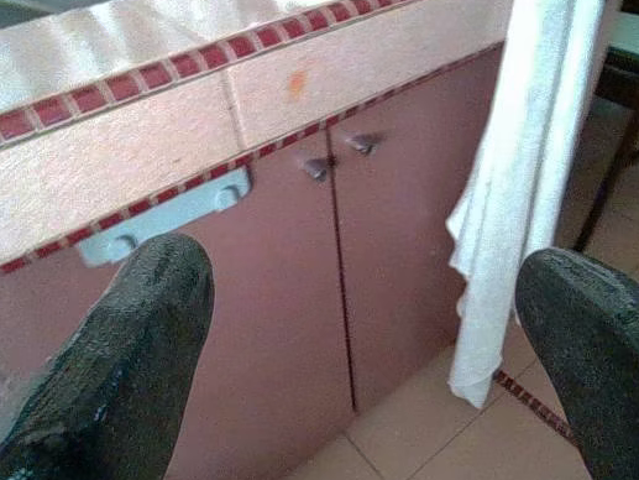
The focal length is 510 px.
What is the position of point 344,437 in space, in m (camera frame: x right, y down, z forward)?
(0.045, 0.361, 0.900)

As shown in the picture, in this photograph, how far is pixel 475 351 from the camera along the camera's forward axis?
0.788 meters

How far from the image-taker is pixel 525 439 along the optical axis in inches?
33.51

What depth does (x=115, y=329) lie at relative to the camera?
6.9cm

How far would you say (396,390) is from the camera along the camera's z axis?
934 mm

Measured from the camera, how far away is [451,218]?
0.663 metres

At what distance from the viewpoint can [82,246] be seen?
378mm

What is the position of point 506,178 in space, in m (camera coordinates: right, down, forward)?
(0.214, -0.070, 0.562)

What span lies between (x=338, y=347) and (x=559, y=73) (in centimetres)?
47.8

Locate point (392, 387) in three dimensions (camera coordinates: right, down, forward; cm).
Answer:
(13.9, 28.1, 93.6)

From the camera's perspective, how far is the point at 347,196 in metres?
0.553

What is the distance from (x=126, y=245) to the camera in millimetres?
409

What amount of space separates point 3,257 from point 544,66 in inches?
18.86

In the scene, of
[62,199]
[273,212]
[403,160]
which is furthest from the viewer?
[403,160]

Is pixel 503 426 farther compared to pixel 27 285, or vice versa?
pixel 503 426

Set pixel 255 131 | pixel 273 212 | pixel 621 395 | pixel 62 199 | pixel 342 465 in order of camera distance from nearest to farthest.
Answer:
pixel 621 395 → pixel 62 199 → pixel 255 131 → pixel 273 212 → pixel 342 465

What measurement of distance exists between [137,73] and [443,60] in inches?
10.43

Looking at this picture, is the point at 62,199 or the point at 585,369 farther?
the point at 62,199

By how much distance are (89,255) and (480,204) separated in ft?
1.426

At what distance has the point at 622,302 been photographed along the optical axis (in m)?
0.074

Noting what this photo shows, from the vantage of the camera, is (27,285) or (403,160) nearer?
(27,285)

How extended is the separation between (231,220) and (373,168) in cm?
17.3

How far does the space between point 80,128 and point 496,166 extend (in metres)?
0.427
